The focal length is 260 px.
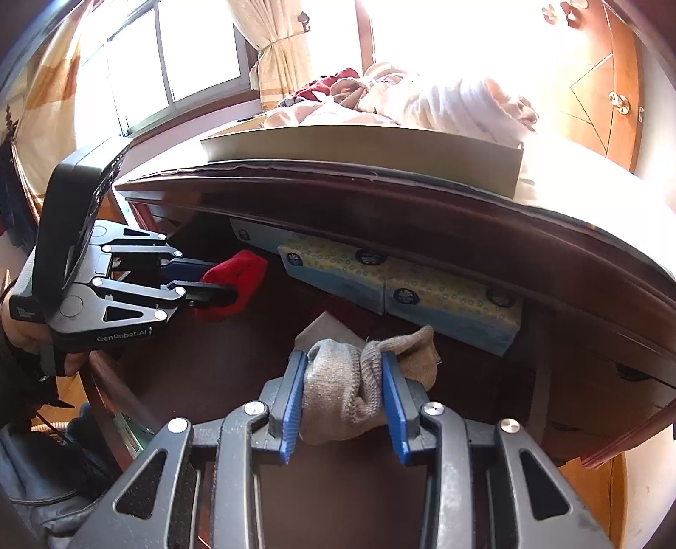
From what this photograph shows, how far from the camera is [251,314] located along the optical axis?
11.44 inches

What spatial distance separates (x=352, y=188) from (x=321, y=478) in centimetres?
21.4

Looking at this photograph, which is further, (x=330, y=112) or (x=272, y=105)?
(x=272, y=105)

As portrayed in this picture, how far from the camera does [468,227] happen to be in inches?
5.29

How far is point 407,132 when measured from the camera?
134 millimetres

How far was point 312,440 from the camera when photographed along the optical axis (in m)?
0.11

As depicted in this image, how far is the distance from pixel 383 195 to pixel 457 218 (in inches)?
1.82

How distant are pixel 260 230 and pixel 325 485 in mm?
305

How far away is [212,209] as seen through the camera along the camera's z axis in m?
0.28

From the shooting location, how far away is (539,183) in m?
0.15

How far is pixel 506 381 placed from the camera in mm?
172

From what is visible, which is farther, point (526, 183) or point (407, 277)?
point (407, 277)

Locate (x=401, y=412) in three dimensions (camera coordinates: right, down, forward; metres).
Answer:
(0.020, 0.043, 0.072)

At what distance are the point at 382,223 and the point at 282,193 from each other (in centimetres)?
8.3

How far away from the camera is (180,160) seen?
33.8 cm

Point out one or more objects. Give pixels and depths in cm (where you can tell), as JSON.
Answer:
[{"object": "window", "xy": [186, 54]}, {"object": "grey garment", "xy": [339, 381], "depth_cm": 10.1}, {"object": "wooden door", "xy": [602, 80]}]

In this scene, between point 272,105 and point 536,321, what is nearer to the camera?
point 536,321

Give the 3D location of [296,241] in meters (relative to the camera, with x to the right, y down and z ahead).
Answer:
(-0.047, -0.037, 0.291)
